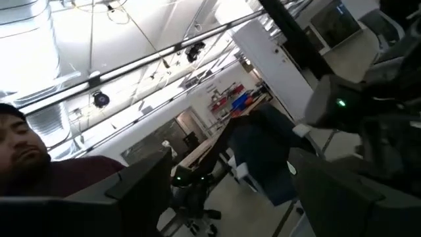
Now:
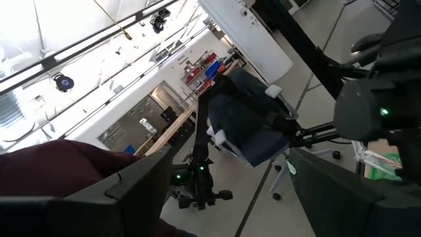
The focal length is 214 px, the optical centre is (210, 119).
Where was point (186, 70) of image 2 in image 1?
[213, 99]
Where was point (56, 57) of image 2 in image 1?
[101, 77]
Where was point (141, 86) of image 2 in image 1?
[168, 109]
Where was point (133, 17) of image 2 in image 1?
[173, 47]
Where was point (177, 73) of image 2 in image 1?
[204, 100]
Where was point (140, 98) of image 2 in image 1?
[166, 120]
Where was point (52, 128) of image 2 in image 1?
[82, 140]
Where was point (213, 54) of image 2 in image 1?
[241, 86]
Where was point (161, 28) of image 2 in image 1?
[194, 58]
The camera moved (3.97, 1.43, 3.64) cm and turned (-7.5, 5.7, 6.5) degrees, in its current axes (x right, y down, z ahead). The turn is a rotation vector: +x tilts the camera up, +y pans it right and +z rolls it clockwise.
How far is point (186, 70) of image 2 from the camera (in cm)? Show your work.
Match in image 1: (213, 99)
Lens distortion: small
With the camera's turn undone = (213, 99) rotated by (7.5, -5.7, -6.5) degrees = (188, 71)
Disparity in x = 188 - 186 = 2 px, too small to triangulate
Estimated depth ≈ 541.2 cm
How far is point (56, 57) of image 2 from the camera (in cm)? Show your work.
Match in image 1: (101, 77)
Lens distortion: small
With the camera's turn undone = (101, 77) rotated by (7.5, -5.7, -6.5) degrees = (62, 59)
Disparity in x = 62 - 56 = 6 px, too small to triangulate
Estimated depth ≈ 195.8 cm
